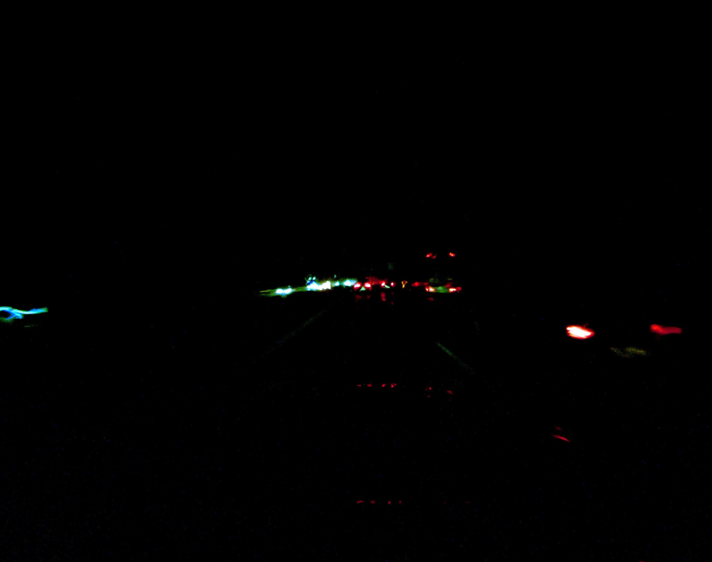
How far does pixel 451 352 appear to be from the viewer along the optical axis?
566cm

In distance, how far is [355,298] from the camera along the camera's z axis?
97.8 ft

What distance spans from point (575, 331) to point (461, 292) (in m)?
22.0

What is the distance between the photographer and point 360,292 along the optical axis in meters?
29.9

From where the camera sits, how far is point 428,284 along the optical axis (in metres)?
25.2

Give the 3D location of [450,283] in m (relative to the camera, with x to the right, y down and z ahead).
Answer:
(8.40, 0.41, 24.99)

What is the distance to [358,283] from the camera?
29984 millimetres

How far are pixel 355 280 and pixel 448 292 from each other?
10318 mm

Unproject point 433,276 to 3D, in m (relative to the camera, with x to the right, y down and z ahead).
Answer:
(6.75, -0.26, 24.97)

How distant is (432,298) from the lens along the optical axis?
24.9 metres

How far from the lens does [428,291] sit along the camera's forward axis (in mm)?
25080

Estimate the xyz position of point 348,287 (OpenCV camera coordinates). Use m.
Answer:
(-1.41, 0.95, 29.91)

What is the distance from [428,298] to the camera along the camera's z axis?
25013 millimetres

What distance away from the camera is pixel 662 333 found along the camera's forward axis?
2860 mm

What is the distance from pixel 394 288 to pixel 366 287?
10.7 m
